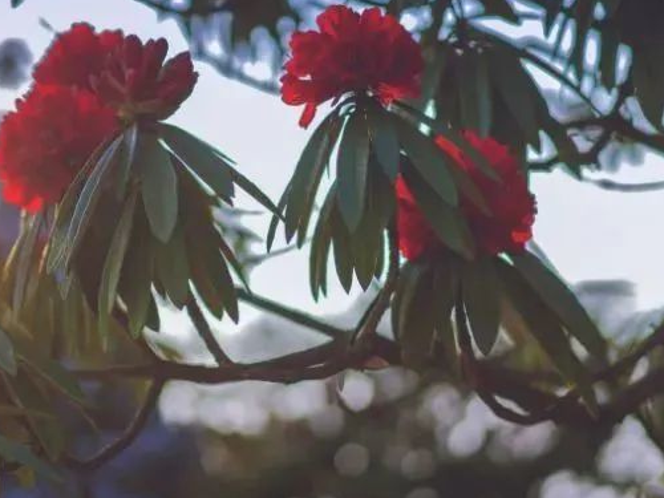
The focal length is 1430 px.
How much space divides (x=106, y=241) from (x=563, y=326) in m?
0.48

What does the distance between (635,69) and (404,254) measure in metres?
0.48

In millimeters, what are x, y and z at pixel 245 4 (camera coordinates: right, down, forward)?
(-159, -448, 2613)

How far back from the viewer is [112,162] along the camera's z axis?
142cm

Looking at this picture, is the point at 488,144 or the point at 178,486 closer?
the point at 488,144

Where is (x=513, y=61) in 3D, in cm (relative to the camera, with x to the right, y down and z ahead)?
(23, -24, 185)

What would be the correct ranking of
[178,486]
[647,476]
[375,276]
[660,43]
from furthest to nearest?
[178,486] > [647,476] > [660,43] > [375,276]

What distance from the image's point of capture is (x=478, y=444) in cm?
447

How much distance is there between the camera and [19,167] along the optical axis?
161cm

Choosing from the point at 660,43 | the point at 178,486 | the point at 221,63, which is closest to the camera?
the point at 660,43

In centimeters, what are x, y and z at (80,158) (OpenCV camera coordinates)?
(-28, -10, 160)

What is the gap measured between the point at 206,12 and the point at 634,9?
41.0 inches

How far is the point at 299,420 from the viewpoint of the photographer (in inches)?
190

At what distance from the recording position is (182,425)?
473 centimetres

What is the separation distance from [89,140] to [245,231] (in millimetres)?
1205

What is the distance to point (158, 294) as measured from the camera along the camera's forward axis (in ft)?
5.26

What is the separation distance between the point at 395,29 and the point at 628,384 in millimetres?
1020

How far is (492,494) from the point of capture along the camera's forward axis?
4.35 metres

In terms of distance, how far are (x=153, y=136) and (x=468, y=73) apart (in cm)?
54

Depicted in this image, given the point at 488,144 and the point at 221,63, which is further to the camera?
the point at 221,63

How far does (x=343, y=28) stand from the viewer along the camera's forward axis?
4.75ft

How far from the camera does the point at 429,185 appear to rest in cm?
140
